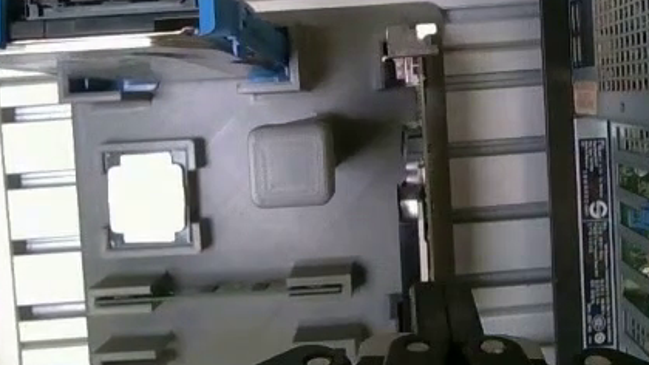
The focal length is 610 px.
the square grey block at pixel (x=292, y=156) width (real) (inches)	1.1
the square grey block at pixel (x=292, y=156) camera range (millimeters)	214
